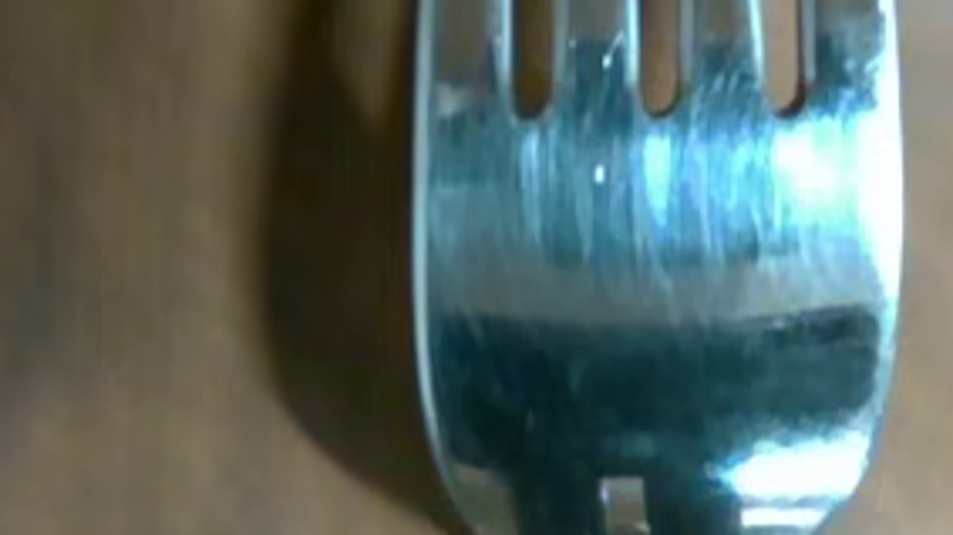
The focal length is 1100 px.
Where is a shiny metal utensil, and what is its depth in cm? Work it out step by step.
Pixel: (654, 250)
Opposite edges: (422, 361), (890, 361)
Apparent size = 890 - 422 = 468 px
True size ≈ 2.9 cm
Distance = focal length · true size / apparent size = 1100 · 2.9 / 468 = 6.8 cm
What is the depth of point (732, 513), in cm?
7.3
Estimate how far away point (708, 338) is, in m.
0.068
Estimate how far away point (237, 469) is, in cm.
8.3
